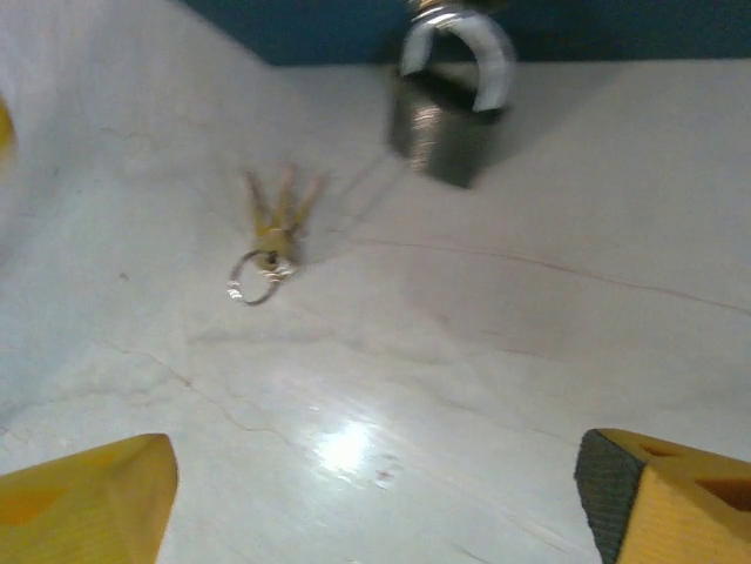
Question: Need the vertical delta between the gripper's pointing axis and the small silvery key located at column 277, row 228 in end-effector coordinates. In centimeters, please.
Answer: Up: 1.6 cm

Question: Need the vertical delta between the gripper's pointing axis and the tiny dark padlock in end-effector coordinates. In centimeters, please.
Answer: Up: 5.7 cm

Question: How far should the hand move laterally to line up with the tiny dark padlock? In centimeters, please.
Answer: Right: 1.8 cm

Question: How much reach is still needed along the approach axis to get level with the tiny dark padlock? In centimeters, please.
Answer: 6.0 cm

Question: Where does the small silvery key located at column 277, row 228 sit laterally compared with the fingertips? In centimeters, please.
Answer: Left: 3.6 cm

Question: Robot, how far forward along the tool axis is the small silvery key located at column 277, row 228 from your fingertips? In centimeters, please.
Answer: 9.3 cm

